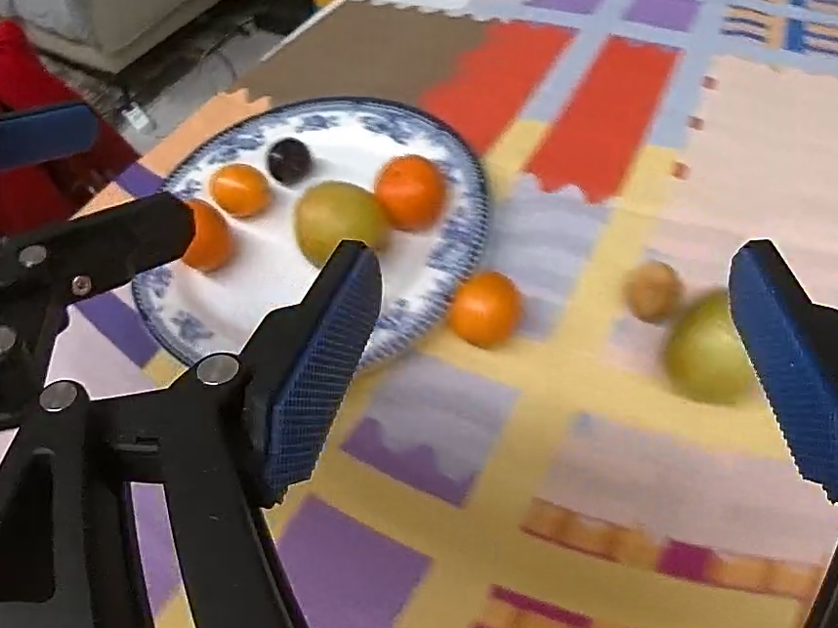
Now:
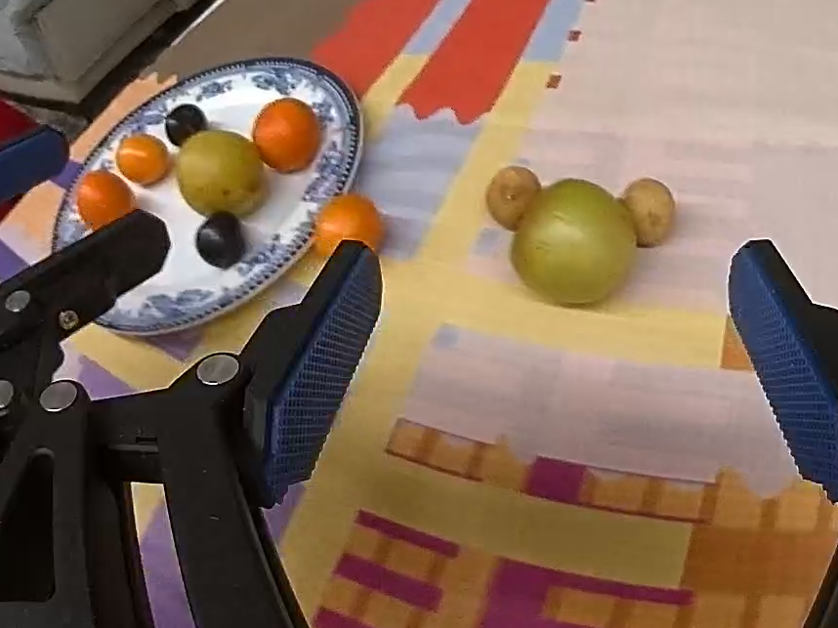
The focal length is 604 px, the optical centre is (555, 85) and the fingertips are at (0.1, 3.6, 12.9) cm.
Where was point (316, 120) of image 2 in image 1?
[442, 181]
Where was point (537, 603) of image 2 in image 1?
out of view
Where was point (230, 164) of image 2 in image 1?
[358, 222]
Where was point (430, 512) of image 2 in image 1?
[563, 587]
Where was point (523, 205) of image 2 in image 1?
[665, 302]
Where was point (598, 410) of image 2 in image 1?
[725, 499]
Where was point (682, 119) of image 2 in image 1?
[799, 225]
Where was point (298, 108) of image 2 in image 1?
[426, 168]
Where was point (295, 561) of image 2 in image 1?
out of view
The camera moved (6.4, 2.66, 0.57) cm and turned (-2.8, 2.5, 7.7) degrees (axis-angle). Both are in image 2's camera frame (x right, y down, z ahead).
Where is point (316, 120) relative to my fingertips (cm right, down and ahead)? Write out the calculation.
Match in image 1: (442, 181)
Lens distortion: too large to triangulate
Estimated depth ≈ 31.2 cm
Right of the camera ≈ -13.1 cm
Down from the camera ≈ 1.9 cm
Offset = (right, down, depth) - fingertips = (-13.1, 1.9, 31.2) - (0.1, 3.6, 12.9) = (-13.2, -1.7, 18.3) cm
Would the fingertips close on that exact spot? no
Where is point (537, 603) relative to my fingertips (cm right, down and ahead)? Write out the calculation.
Match in image 1: out of view, so can't triangulate
Estimated depth ≈ 14.0 cm
Right of the camera ≈ -0.6 cm
Down from the camera ≈ 16.6 cm
Offset = (right, down, depth) - fingertips = (-0.6, 16.6, 14.0) - (0.1, 3.6, 12.9) = (-0.7, 13.0, 1.1) cm
Would the fingertips close on that exact spot? no
